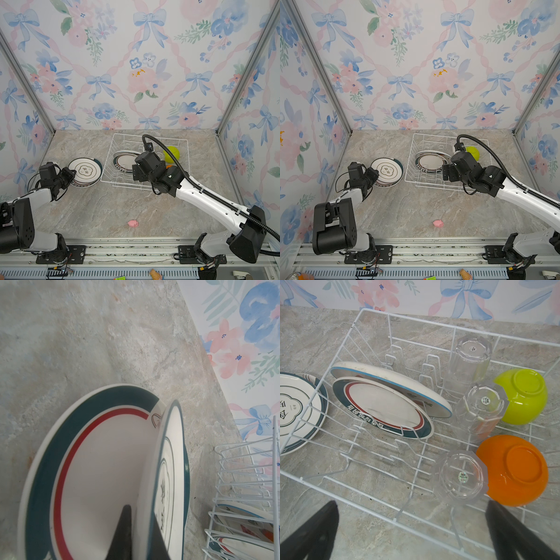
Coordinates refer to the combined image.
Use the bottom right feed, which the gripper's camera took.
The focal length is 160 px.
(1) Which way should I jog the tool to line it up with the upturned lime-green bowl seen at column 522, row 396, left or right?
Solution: Right, as far as I can tell.
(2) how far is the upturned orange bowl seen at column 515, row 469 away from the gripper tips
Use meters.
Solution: 0.212 meters from the fingertips.
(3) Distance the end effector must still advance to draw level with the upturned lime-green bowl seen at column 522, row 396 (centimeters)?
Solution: Estimated 20.2 centimeters.
